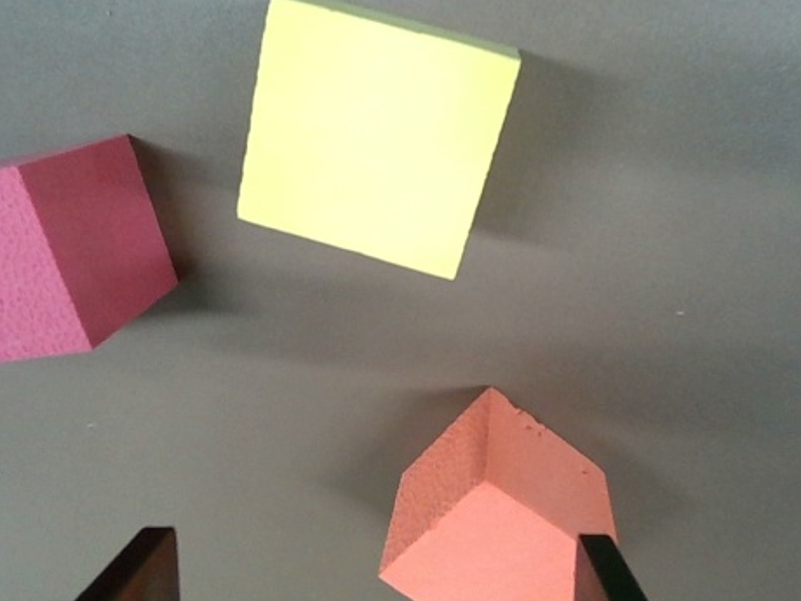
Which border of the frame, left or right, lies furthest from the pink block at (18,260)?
Right
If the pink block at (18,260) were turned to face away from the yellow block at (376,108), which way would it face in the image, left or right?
Left
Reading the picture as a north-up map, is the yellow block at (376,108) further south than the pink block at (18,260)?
No
